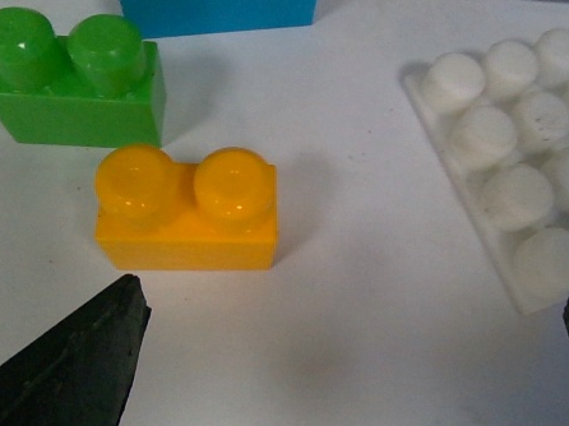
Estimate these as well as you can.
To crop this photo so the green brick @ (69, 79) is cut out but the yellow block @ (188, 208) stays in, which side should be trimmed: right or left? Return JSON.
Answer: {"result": "left"}
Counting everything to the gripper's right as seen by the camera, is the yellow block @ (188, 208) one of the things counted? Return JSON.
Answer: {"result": "no"}
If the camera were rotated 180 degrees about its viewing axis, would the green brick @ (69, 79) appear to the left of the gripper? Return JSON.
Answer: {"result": "no"}
